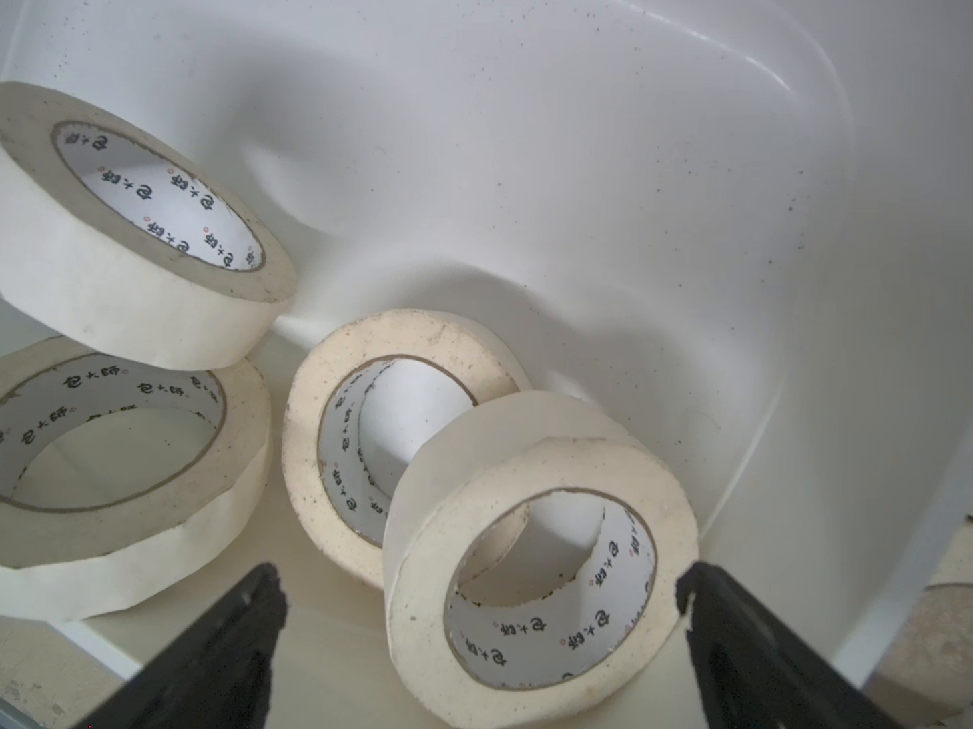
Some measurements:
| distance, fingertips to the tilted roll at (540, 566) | 14cm. |
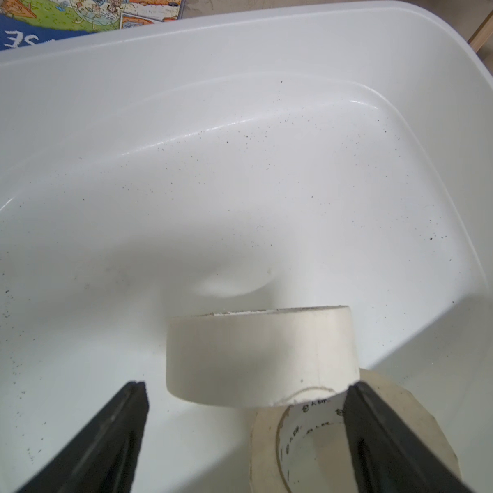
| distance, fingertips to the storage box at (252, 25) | 21cm. |
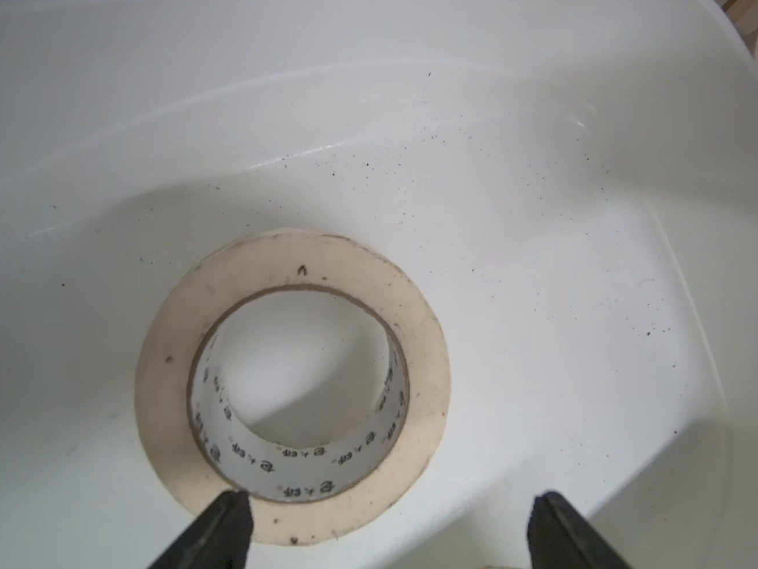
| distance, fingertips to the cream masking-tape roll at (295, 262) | 7cm. |
